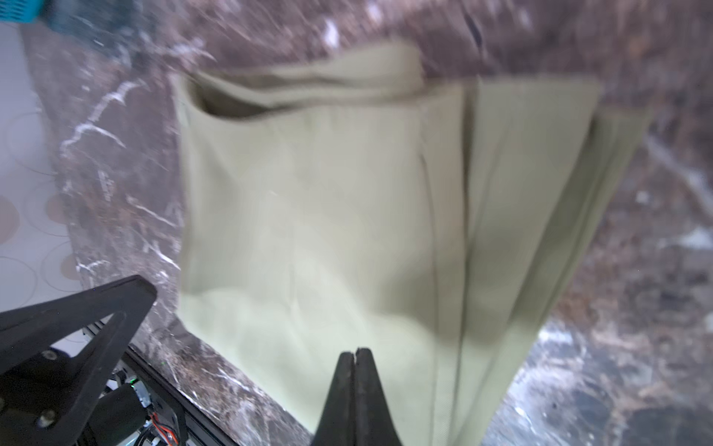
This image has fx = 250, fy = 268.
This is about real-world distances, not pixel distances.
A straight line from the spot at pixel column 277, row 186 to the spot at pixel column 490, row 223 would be 103 mm long.
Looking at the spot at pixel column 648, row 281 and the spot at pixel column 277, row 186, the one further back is the spot at pixel column 277, row 186.
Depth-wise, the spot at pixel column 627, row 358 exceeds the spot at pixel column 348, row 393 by 23 mm.
